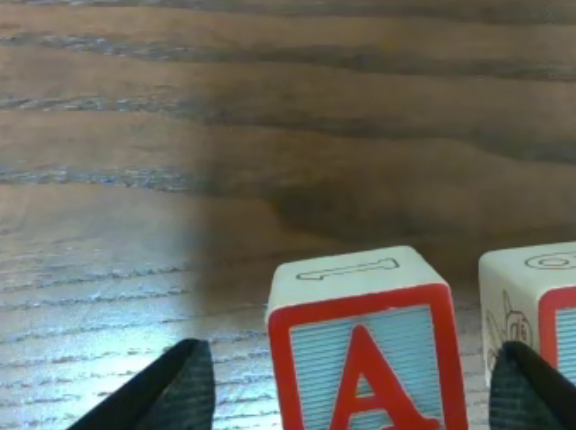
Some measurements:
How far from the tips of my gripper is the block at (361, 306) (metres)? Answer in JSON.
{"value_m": 0.016}
